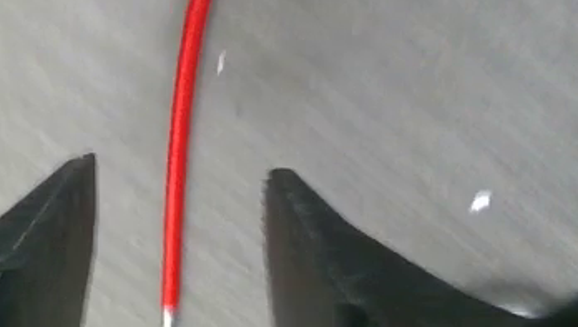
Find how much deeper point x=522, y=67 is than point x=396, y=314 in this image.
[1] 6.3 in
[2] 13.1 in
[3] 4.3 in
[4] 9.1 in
3
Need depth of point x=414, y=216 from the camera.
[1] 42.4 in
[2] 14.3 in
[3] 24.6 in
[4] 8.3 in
4
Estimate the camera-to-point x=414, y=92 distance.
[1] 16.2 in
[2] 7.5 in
2
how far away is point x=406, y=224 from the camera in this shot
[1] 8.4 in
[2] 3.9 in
1
